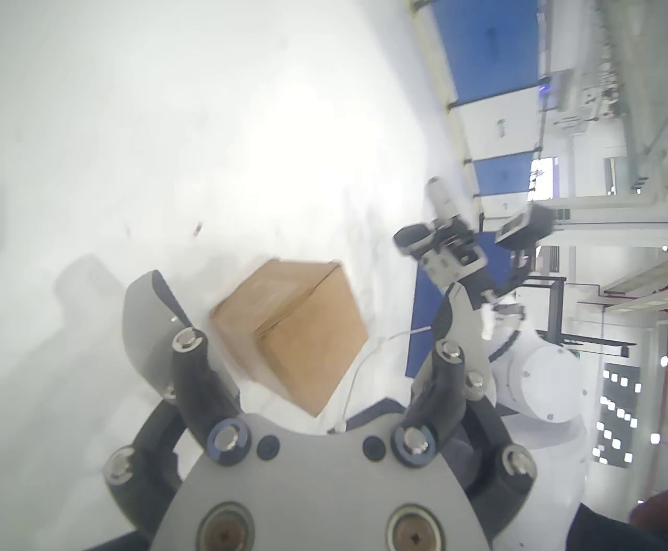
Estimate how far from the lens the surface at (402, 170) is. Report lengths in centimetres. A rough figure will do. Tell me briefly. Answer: The range from the camera to the surface at (402, 170) is 51 centimetres.
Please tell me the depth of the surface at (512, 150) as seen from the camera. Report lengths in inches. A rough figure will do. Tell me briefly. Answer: Looking through the camera, the surface at (512, 150) is about 149 inches away.
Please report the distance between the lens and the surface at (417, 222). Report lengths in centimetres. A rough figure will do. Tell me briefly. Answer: The depth of the surface at (417, 222) is 59 centimetres.
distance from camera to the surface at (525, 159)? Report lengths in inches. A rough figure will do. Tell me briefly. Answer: The distance from the camera to the surface at (525, 159) is 154 inches.
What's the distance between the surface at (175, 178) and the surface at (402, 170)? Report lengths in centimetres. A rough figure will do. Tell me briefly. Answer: distance from the surface at (175, 178) to the surface at (402, 170) is roughly 45 centimetres
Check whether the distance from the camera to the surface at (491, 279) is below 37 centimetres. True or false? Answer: true
